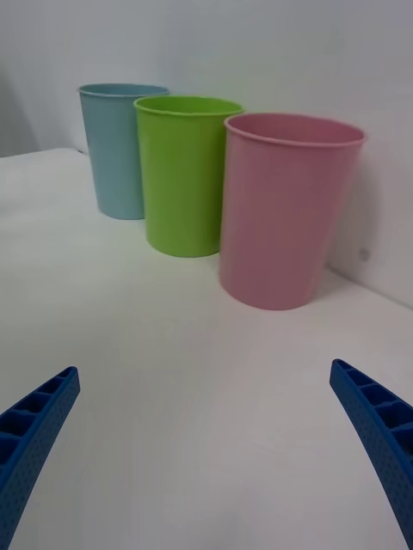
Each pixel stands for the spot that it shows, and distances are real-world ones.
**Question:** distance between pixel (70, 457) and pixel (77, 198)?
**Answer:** 583 mm

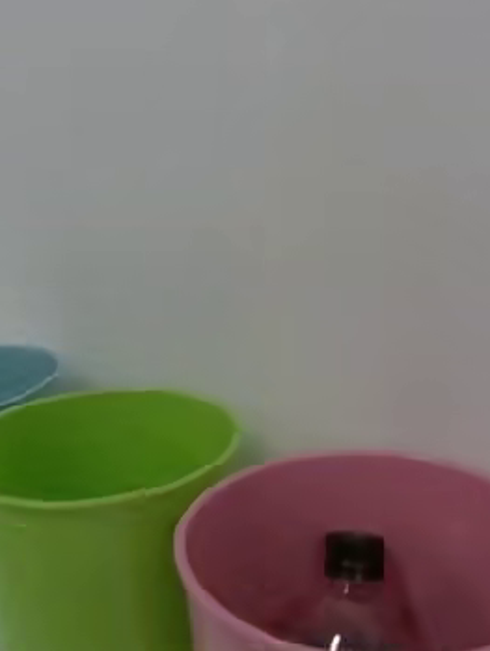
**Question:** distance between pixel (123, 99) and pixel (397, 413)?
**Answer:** 269 mm

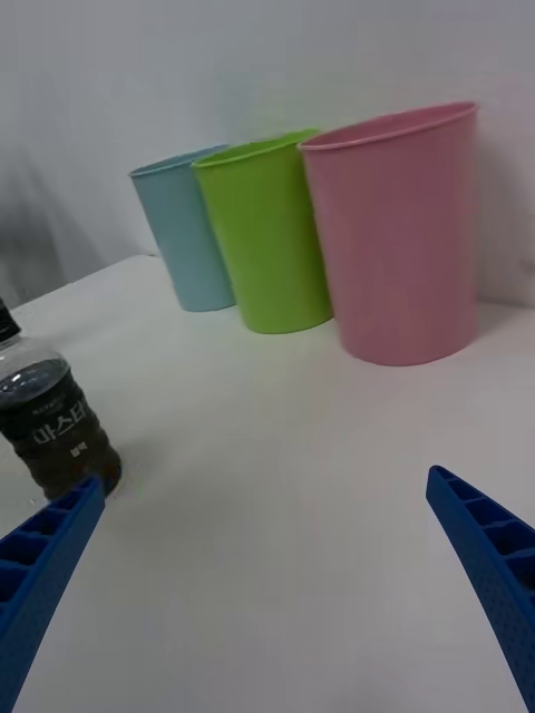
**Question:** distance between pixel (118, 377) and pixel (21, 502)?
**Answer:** 212 mm

